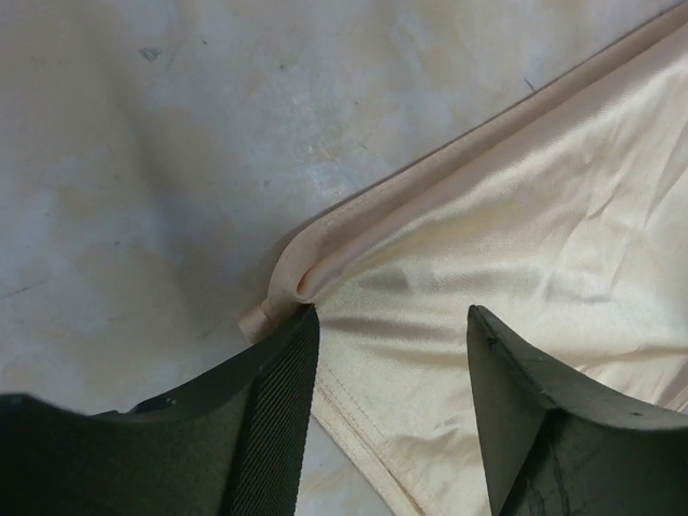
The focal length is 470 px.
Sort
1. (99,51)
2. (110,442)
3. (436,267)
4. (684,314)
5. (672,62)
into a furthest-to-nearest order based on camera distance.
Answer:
(684,314), (672,62), (436,267), (99,51), (110,442)

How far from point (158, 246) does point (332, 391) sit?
0.08 metres

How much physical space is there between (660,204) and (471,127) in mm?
133

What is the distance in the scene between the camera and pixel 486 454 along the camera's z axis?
0.12 metres

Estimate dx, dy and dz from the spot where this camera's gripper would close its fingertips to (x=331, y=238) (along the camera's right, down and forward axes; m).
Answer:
(-0.019, -0.026, 0.003)

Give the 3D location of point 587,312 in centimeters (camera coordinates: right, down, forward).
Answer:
(12.2, 2.7, 22.1)

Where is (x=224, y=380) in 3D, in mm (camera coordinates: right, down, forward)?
(-22, 23, 90)

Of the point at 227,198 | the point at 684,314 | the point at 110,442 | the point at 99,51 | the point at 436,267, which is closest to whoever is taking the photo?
the point at 110,442

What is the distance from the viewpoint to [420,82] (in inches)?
5.88

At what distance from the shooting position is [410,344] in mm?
176

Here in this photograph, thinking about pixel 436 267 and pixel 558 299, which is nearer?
pixel 436 267

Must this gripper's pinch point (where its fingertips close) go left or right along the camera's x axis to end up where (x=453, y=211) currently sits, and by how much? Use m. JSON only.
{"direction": "right", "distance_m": 0.024}

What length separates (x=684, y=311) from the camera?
263mm

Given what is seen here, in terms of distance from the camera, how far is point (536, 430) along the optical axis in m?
0.07

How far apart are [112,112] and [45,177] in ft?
0.07

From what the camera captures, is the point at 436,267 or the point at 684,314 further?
the point at 684,314

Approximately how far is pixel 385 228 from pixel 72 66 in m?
0.09

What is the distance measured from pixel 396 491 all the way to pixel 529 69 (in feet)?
0.59

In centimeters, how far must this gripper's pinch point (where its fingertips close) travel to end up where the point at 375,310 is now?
1.7

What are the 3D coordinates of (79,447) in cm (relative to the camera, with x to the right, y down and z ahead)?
(-2.4, 1.8, 4.6)

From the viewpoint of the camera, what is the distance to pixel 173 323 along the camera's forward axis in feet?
0.45

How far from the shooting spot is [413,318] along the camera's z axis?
0.17m

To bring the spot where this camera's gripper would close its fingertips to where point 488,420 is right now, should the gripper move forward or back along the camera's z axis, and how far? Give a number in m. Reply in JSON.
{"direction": "back", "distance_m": 0.034}

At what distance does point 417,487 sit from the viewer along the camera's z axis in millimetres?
204

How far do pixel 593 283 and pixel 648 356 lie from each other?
3.49 inches

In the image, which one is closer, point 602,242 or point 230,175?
point 230,175

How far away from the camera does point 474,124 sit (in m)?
0.16
